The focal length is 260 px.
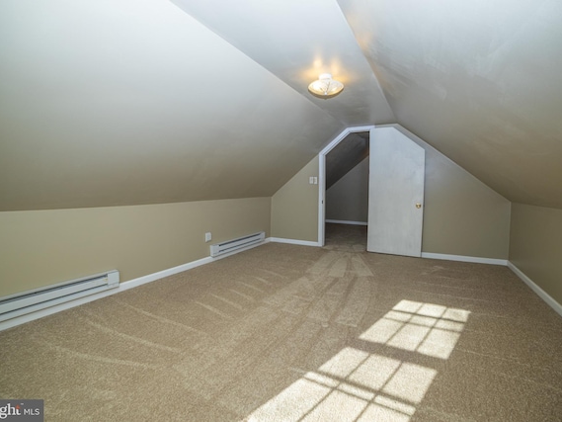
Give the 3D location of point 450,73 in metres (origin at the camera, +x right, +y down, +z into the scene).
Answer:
(0.94, -0.75, 1.40)

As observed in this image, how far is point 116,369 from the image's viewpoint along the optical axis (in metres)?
1.64

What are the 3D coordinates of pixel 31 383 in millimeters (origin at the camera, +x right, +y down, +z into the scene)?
(-1390, 966, 1518)

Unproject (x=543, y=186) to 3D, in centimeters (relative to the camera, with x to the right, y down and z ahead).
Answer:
(214, -20, 204)

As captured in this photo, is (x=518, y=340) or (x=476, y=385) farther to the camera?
(x=518, y=340)

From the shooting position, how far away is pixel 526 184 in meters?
2.29

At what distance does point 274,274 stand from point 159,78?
2416mm

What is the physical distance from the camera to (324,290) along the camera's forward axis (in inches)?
111

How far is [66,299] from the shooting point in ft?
7.96

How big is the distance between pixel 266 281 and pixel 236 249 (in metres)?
1.38

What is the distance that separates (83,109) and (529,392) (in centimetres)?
311

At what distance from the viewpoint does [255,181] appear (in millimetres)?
4252

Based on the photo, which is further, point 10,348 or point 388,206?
point 388,206

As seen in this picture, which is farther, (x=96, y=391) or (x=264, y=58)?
(x=264, y=58)

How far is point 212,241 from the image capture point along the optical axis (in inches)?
157

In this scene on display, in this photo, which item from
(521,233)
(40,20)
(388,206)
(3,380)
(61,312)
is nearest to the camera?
(40,20)

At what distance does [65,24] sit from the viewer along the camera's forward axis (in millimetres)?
1331

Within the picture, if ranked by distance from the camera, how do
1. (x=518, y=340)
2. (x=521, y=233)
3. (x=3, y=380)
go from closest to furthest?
1. (x=3, y=380)
2. (x=518, y=340)
3. (x=521, y=233)

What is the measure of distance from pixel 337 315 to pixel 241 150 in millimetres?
2154

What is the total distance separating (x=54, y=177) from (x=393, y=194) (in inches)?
163

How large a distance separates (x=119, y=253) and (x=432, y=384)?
2.98m

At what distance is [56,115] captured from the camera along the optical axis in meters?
1.68

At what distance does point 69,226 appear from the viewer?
2499 millimetres
